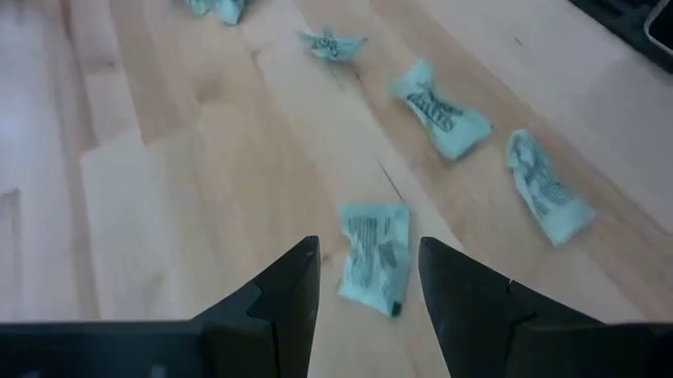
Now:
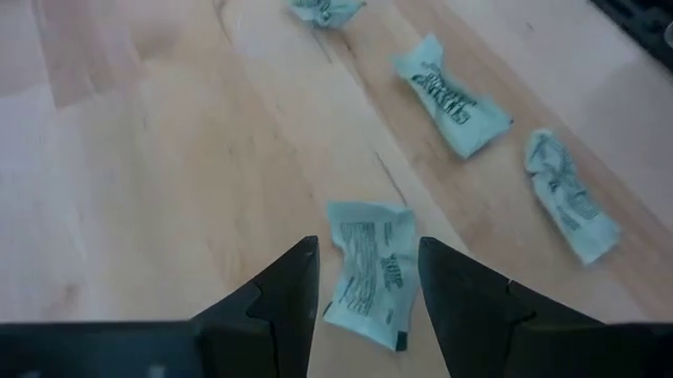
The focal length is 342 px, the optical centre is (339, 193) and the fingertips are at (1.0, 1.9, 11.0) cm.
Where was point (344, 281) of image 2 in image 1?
[350, 262]
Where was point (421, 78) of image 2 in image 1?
[414, 96]
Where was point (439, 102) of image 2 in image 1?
[429, 115]
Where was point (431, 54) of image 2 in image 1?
[423, 74]
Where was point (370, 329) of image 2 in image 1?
[370, 299]
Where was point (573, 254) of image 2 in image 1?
[544, 236]
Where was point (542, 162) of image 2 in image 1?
[518, 158]
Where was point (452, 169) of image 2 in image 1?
[443, 171]
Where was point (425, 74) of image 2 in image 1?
[418, 92]
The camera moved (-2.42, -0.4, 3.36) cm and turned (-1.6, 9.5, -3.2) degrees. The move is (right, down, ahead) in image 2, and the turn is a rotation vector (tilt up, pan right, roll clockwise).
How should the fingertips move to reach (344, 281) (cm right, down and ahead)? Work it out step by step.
In image 1: (350, 262)
Lens distortion: small
Without the rotation = (350, 262) rotated by (1.6, -9.5, 3.2) degrees = (289, 252)
Parallax in x = 289 − 344 = -55 px
Pixels from centre = 289 − 339 = -50 px
Depth = (focal length × move right − pixels from centre × move ahead) ÷ parallax = (342 × (-2.42) − (-50) × 3.36) ÷ (-55) = (-827.64 − (-168)) ÷ (-55) = -659.64 ÷ (-55) = 12.0 cm
Right of the camera = (x − centre x) × depth ÷ focal length = (344 − 339) × 12.0 ÷ 342 = 0.2 cm
Down from the camera = (y − centre y) × depth ÷ focal length = (281 − 193) × 12.0 ÷ 342 = 3.1 cm
From the fingertips = (right, down, depth) − fingertips = (0.2, 3.1, 12.0) − (1.0, 1.9, 11.0) = (-0.8, 1.2, 1.0) cm
Between the fingers? maybe
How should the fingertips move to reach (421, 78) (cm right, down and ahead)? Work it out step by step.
In image 1: (414, 96)
Lens distortion: small
Without the rotation = (414, 96) rotated by (1.6, -9.5, 3.2) degrees = (362, 91)
Parallax in x = 362 − 421 = -59 px
Pixels from centre = 362 − 339 = 23 px
Depth = (focal length × move right − pixels from centre × move ahead) ÷ parallax = (342 × (-2.42) − 23 × 3.36) ÷ (-59) = (-827.64 − 77.28) ÷ (-59) = -904.92 ÷ (-59) = 15.3 cm
Right of the camera = (x − centre x) × depth ÷ focal length = (421 − 339) × 15.3 ÷ 342 = 3.7 cm
Down from the camera = (y − centre y) × depth ÷ focal length = (78 − 193) × 15.3 ÷ 342 = -5.1 cm
From the fingertips = (right, down, depth) − fingertips = (3.7, -5.1, 15.3) − (1.0, 1.9, 11.0) = (2.7, -7.0, 4.3) cm
Between the fingers? no
